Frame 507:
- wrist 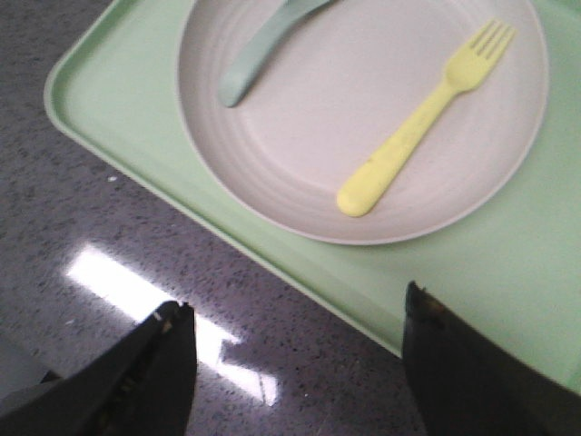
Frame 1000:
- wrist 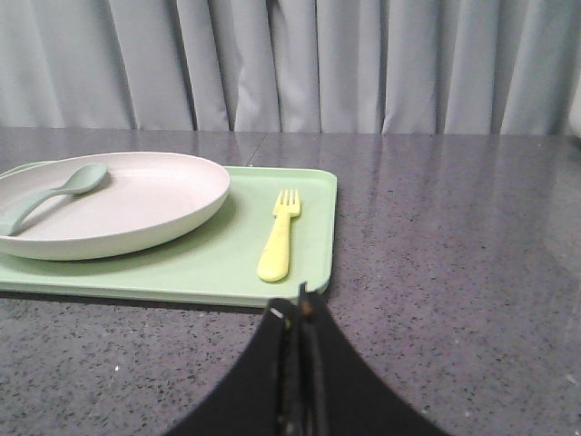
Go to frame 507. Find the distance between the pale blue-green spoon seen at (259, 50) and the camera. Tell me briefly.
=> Its depth is about 290 millimetres.
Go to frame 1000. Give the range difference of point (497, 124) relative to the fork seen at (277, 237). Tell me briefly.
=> About 358 millimetres further away.
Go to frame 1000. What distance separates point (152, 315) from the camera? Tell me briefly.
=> Approximately 284 millimetres.
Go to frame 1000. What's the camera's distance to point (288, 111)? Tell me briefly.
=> Point (288, 111) sits about 751 millimetres away.
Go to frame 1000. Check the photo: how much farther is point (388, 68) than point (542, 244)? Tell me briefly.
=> Looks like 324 millimetres.
